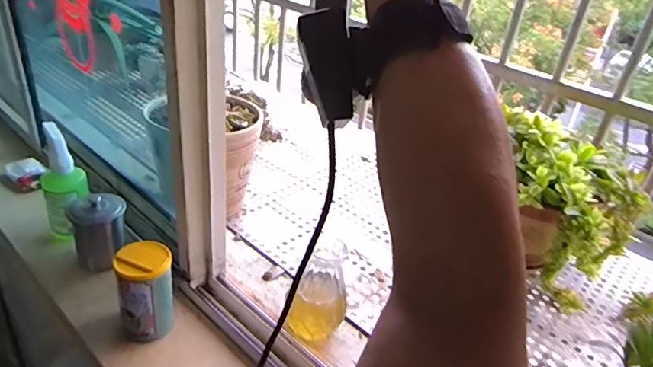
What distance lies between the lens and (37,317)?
1.678m

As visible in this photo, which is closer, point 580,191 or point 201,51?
point 201,51

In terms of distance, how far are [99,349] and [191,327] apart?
0.113m

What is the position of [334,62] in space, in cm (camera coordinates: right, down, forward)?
(0.5, -7.5, 28.9)

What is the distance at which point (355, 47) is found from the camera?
0.934 feet

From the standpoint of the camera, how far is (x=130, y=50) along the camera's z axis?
1421 mm

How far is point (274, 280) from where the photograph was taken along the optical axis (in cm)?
79.9

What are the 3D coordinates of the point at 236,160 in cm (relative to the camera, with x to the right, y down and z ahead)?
(-16.5, -4.2, 85.3)

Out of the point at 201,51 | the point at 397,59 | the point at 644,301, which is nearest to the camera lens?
the point at 397,59

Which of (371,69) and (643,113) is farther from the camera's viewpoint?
(643,113)

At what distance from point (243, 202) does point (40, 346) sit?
1223mm

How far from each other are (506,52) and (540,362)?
652mm

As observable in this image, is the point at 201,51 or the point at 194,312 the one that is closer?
the point at 201,51

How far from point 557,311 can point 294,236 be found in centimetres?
49.6

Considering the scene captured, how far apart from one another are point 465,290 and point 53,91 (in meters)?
1.426

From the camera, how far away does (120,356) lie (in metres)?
0.584

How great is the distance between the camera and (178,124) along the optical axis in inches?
21.93

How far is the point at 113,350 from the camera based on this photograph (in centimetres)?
59.2

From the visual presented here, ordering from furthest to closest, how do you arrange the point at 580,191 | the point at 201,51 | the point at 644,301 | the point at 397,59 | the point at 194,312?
1. the point at 644,301
2. the point at 580,191
3. the point at 194,312
4. the point at 201,51
5. the point at 397,59

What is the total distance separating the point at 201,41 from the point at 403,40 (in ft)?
1.080

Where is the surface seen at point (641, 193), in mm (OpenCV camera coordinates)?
(530, 16, 791)

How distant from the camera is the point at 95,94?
1368 millimetres

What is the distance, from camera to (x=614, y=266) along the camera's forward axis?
0.982 metres
